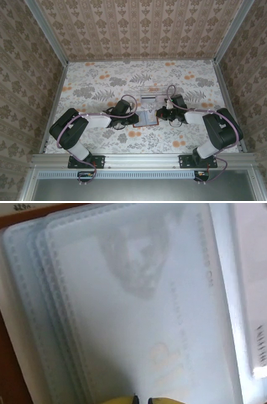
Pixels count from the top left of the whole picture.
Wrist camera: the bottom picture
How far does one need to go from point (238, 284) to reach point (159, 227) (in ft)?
0.150

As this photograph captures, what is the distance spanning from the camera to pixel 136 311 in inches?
3.59

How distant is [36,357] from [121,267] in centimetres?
3.1

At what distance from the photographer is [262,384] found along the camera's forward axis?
0.136 metres

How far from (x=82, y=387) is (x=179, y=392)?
3.4 centimetres

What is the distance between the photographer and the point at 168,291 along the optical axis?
9.7cm

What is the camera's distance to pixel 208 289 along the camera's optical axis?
0.107m

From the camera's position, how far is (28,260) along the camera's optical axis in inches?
2.97

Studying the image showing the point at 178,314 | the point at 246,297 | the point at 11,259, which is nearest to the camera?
the point at 11,259

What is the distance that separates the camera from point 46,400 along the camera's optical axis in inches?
3.31

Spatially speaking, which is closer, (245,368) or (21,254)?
(21,254)

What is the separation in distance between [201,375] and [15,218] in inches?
2.94

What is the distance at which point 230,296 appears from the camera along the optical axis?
12.0 cm

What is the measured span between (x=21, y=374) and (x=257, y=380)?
0.095 metres

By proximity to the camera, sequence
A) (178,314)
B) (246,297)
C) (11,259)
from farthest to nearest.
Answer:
1. (246,297)
2. (178,314)
3. (11,259)

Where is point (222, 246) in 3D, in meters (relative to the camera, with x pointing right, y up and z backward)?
(0.031, 0.020, -0.115)

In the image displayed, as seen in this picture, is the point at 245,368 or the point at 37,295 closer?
the point at 37,295

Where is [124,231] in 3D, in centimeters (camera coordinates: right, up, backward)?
(-0.2, 1.9, -8.6)

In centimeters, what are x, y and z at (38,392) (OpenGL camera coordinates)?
(-2.4, -2.2, -8.3)

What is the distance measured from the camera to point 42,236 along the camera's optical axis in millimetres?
74

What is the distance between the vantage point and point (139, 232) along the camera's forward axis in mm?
89

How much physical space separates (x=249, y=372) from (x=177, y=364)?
0.044 m

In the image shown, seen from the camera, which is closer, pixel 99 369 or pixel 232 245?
pixel 99 369
